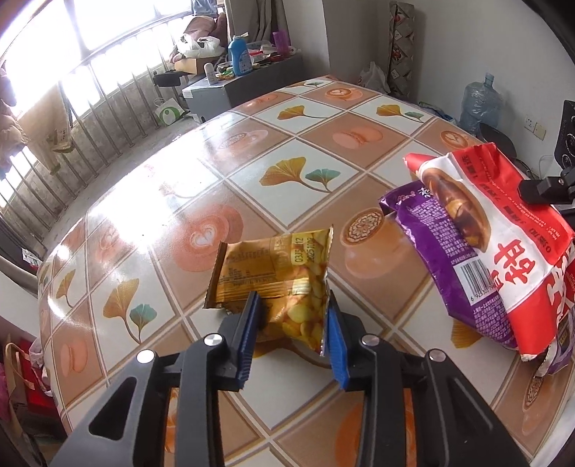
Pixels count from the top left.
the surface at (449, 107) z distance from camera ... 108.2 cm.
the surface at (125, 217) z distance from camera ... 22.2 cm.
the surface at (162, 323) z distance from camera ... 14.0 cm.
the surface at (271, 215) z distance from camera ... 18.3 cm.
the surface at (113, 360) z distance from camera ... 12.2 cm.
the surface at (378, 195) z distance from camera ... 17.9 cm.
